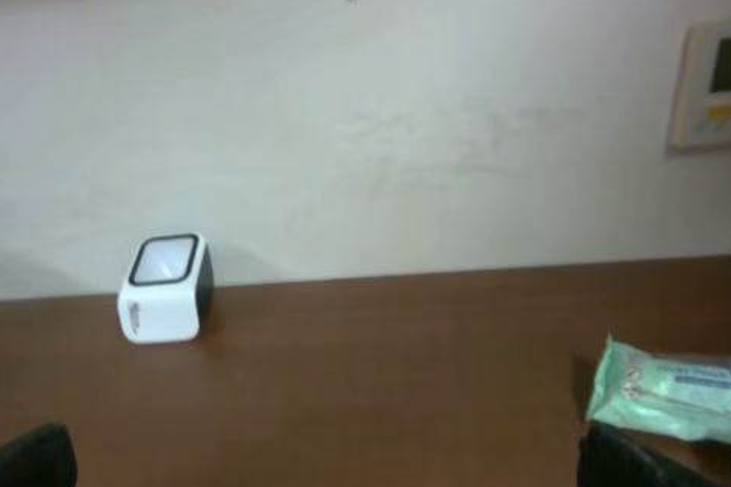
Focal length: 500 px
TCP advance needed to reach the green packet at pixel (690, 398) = 0.209m
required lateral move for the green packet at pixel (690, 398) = right
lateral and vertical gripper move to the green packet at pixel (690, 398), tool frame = right by 0.260m, then down by 0.157m
